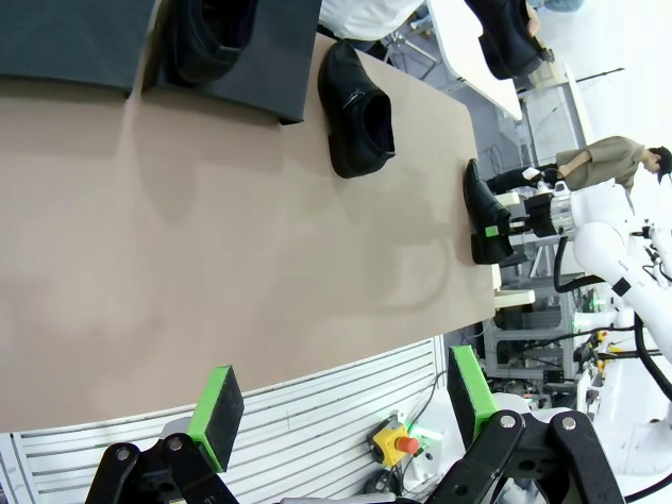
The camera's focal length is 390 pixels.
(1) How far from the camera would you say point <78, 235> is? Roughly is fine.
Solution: about 14 in
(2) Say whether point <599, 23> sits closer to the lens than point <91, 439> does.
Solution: no
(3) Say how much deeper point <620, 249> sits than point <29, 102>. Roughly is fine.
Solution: about 12 in
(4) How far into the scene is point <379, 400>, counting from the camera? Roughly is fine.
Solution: about 33 in
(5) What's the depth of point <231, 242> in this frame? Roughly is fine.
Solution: about 19 in
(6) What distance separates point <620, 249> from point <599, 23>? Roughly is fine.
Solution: about 169 in
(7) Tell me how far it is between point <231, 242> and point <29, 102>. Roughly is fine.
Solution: about 13 in
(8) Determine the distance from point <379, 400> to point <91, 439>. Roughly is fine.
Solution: about 24 in
